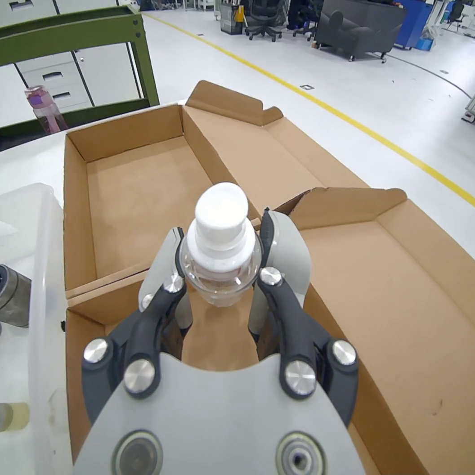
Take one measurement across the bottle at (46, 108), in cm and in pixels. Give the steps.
Actual span ~ 7.2 cm
Opposite edges: (35, 114), (55, 104)
Apparent span = sqrt((55 - 35)**2 + (114 - 104)**2) = 22 px
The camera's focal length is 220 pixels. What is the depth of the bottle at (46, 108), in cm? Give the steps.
Depth = focal length * actual span / apparent span = 220 * 7.2 / 22 = 72.0 cm
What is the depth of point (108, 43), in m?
0.51
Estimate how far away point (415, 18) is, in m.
3.01
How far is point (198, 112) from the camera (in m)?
0.41
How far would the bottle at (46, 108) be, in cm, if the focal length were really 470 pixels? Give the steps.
Depth = focal length * actual span / apparent span = 470 * 7.2 / 22 = 153.8 cm
